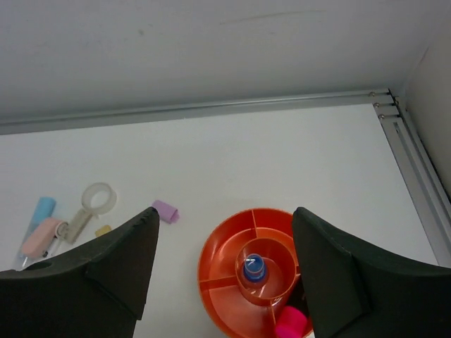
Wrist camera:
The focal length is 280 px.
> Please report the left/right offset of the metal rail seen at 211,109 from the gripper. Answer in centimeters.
left by 2.9 cm
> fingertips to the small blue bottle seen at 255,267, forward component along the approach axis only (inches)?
0.7 in
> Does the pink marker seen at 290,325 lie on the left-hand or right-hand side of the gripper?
right
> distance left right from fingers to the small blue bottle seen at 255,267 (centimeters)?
right by 2.6 cm
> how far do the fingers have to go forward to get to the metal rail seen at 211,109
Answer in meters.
0.386 m
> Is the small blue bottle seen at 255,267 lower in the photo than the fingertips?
yes
